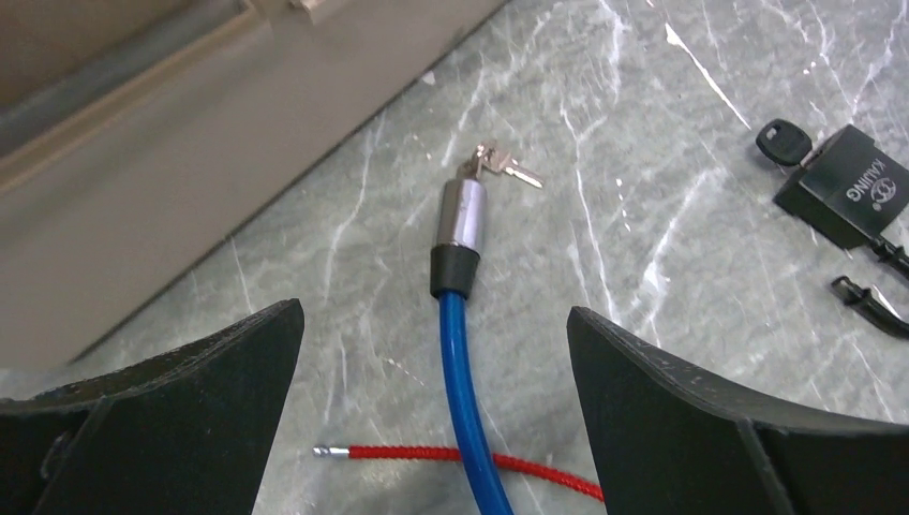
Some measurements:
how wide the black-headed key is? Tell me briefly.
Edge to edge, the black-headed key spans 1.1 inches.
